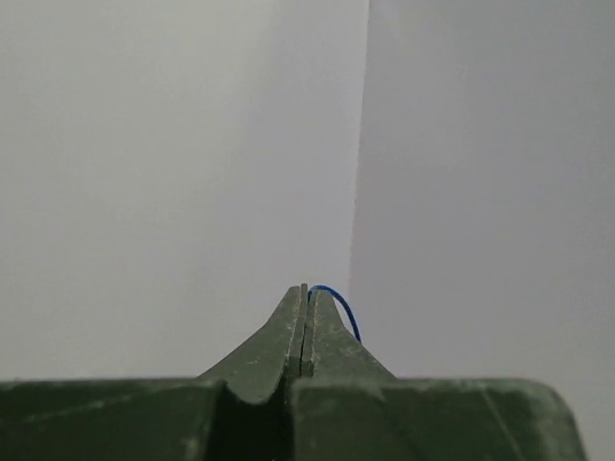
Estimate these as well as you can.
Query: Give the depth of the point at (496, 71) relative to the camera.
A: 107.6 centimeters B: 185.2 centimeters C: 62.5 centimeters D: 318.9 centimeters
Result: C: 62.5 centimeters
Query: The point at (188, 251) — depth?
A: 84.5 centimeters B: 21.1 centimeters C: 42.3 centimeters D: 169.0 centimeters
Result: C: 42.3 centimeters
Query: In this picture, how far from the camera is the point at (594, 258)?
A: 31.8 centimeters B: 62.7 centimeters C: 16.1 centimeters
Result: B: 62.7 centimeters
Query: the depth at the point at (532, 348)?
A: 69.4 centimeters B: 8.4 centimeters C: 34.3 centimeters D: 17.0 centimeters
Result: A: 69.4 centimeters
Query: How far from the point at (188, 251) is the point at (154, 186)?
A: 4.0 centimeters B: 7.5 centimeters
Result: B: 7.5 centimeters
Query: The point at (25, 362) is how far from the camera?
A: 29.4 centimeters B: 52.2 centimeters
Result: A: 29.4 centimeters
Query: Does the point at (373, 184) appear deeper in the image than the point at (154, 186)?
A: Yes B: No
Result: A: Yes
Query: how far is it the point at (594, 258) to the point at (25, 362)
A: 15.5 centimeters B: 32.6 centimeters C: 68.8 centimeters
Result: C: 68.8 centimeters
